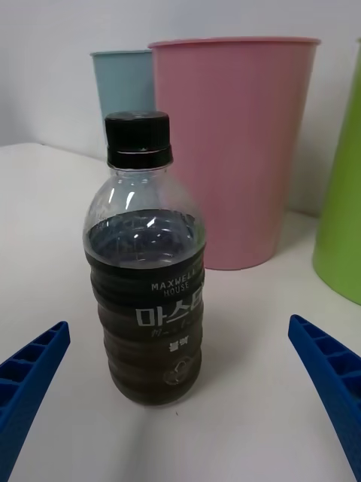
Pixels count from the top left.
Question: Suppose the pink bin at (235, 124) gets bumped rightward in the photo. Does that move it toward the centre?
Answer: no

Question: Gust hitting the light blue bin at (118, 80) on its centre-facing side: would it move left or right in the photo?
Answer: left

Question: Which side border of the image, right or left, has less space between it and the light blue bin at (118, 80)?
Answer: left

Question: Ranked by vertical place in the image, with rank 1 nearest the top edge, which of the bottle at (144, 248) or the finely ribbed black cap at (128, 139) has the lower-numbered rank?
Answer: the finely ribbed black cap

